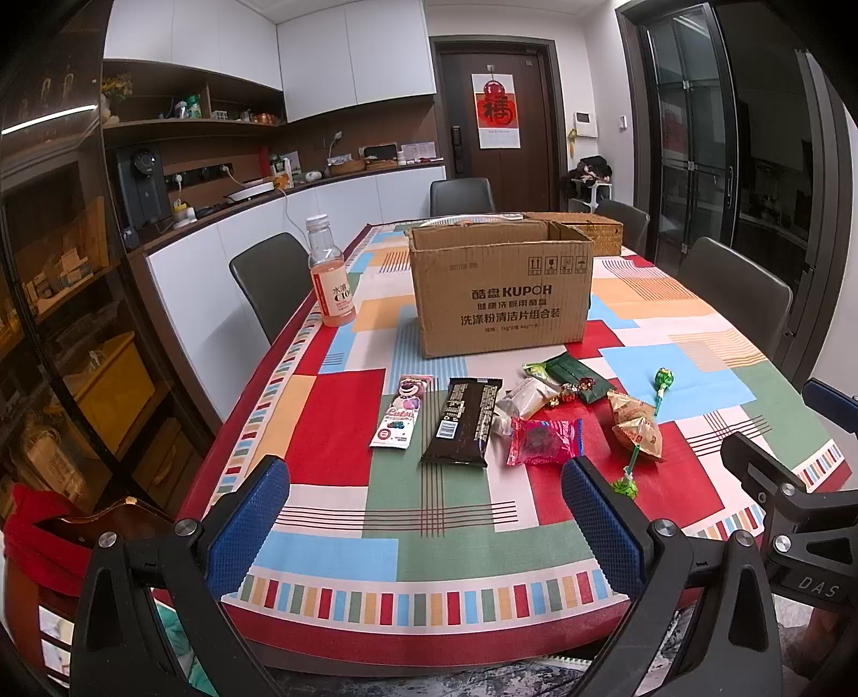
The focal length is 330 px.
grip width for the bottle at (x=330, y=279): 58 mm
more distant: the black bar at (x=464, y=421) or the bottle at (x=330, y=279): The bottle
